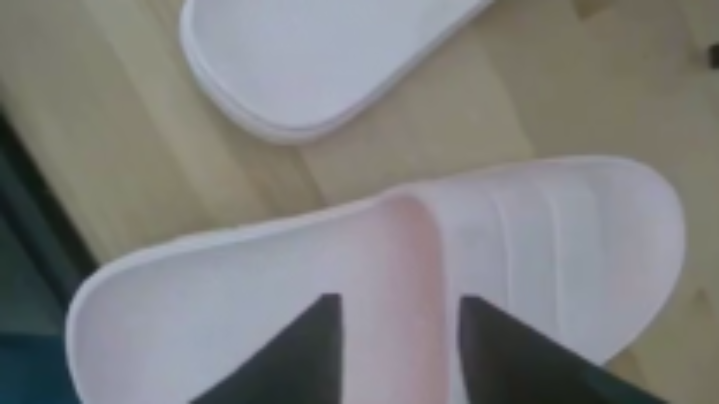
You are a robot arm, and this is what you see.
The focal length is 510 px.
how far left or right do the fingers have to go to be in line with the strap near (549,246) right 0.057 m
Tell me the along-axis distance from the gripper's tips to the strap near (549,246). 0.073 m
